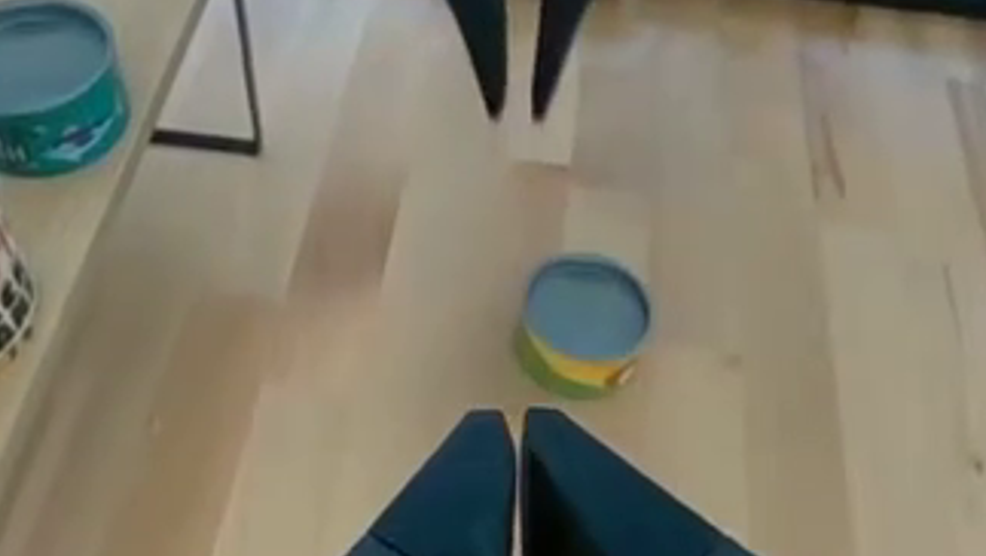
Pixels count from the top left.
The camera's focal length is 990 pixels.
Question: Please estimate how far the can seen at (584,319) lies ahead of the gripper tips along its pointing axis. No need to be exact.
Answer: Roughly 0.34 meters.

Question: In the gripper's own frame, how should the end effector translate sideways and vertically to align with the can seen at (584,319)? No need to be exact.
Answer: 0.07 meters to the right, 0.13 meters down.

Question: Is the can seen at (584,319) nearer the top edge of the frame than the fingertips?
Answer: Yes.

